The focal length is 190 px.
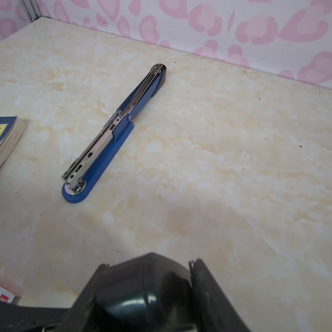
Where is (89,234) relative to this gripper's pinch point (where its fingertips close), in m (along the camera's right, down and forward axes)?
(-0.084, 0.029, 0.128)

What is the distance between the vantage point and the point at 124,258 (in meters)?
0.21

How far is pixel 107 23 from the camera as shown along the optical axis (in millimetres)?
498

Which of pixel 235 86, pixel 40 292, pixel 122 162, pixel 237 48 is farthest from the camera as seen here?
pixel 237 48

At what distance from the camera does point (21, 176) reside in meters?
0.26

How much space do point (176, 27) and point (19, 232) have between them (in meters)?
0.49

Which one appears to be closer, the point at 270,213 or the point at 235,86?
the point at 270,213

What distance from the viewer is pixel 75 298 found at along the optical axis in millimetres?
188

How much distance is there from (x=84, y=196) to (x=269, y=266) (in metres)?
0.24

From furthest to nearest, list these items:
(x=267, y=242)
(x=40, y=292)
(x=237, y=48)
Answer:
1. (x=237, y=48)
2. (x=267, y=242)
3. (x=40, y=292)

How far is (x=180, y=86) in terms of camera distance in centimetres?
37.5

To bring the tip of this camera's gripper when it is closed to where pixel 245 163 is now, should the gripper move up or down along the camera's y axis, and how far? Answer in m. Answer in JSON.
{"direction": "up", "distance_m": 0.054}

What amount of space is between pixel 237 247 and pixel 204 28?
0.42 meters

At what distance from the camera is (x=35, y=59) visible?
41.0 centimetres

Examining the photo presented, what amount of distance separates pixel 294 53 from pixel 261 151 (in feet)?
0.78

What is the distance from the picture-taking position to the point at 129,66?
0.40 m

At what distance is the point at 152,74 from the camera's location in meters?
0.34

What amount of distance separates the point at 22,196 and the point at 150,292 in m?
0.26

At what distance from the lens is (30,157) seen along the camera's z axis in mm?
273

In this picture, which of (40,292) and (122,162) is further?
(122,162)

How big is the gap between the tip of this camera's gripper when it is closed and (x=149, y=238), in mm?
135

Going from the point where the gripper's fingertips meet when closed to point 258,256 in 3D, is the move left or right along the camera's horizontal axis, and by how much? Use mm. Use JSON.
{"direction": "right", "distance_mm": 114}

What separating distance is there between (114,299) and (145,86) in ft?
1.04

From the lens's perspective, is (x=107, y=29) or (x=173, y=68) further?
(x=107, y=29)

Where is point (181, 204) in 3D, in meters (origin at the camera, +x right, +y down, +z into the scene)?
(0.019, 0.048, 0.249)

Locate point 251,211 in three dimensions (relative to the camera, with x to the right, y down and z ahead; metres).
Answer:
(0.108, 0.055, 0.250)

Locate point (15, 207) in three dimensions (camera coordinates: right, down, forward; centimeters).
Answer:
(-20.4, 5.3, 23.1)
